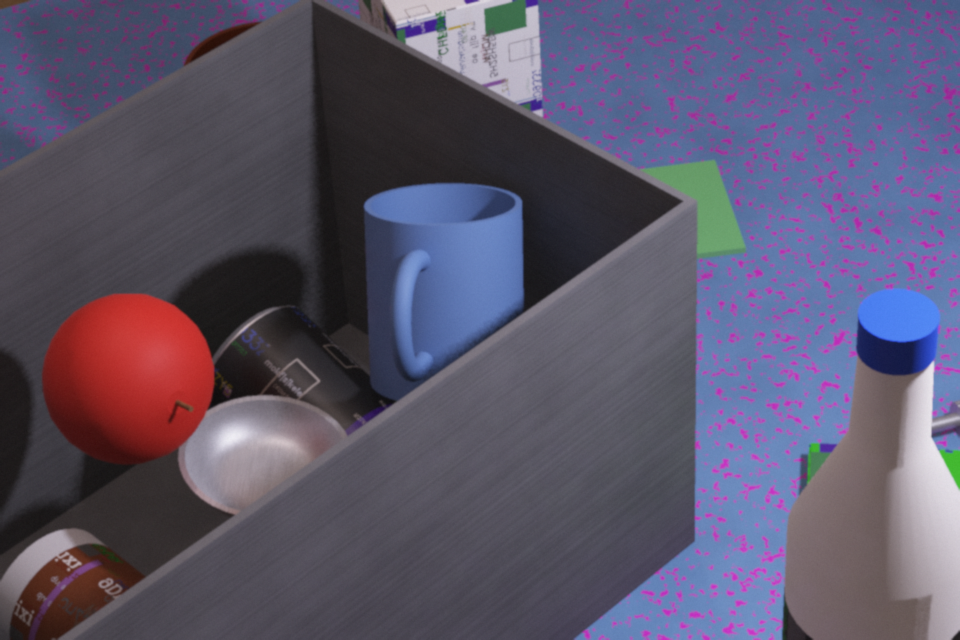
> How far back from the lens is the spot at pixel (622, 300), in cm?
109
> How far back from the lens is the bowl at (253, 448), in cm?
116
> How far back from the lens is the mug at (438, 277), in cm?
113
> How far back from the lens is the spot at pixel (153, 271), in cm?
125
